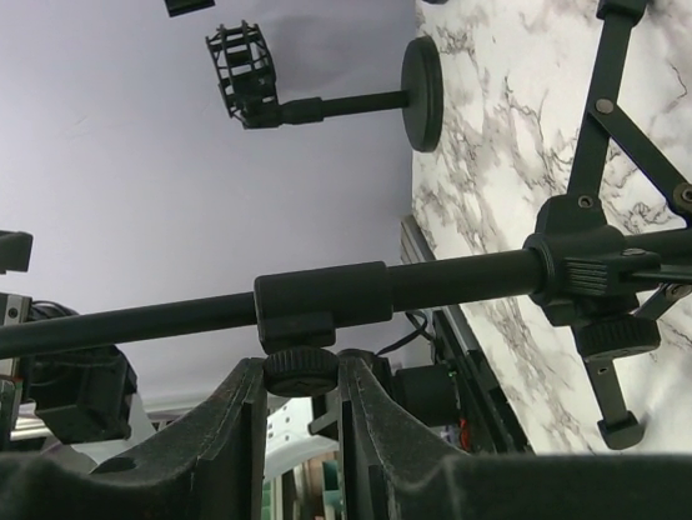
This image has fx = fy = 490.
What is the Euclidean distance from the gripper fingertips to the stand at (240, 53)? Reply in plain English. Right now, the stand at (240, 53) is 42.9 centimeters from the gripper tips.
